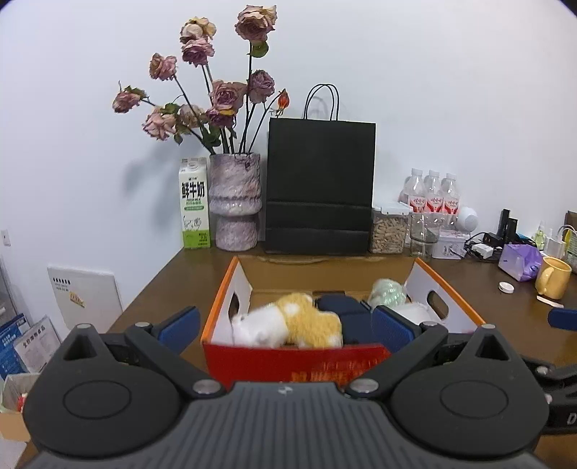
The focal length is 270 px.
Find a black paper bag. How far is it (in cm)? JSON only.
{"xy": [319, 188], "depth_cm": 61.7}
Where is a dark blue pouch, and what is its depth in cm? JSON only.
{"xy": [343, 308], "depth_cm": 36.4}
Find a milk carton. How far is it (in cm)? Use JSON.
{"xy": [194, 203], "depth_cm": 64.6}
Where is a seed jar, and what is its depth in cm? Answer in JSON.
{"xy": [388, 229], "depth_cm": 64.4}
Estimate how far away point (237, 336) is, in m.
0.297
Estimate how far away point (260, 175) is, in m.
0.676
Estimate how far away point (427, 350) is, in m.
0.074
